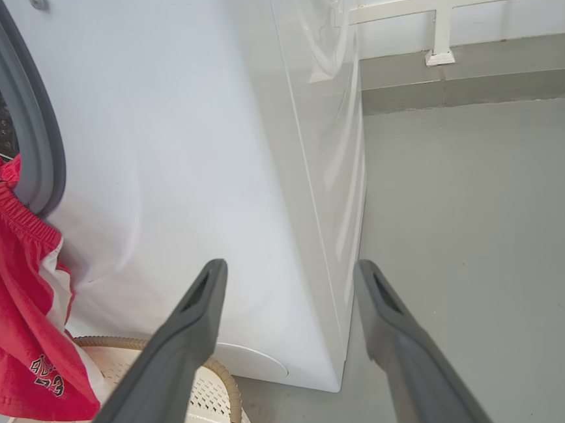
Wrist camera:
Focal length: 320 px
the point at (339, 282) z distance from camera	35.4 centimetres
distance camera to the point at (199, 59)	13.2 centimetres
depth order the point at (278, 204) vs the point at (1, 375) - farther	the point at (1, 375)
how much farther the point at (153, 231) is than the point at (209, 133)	7.0 centimetres
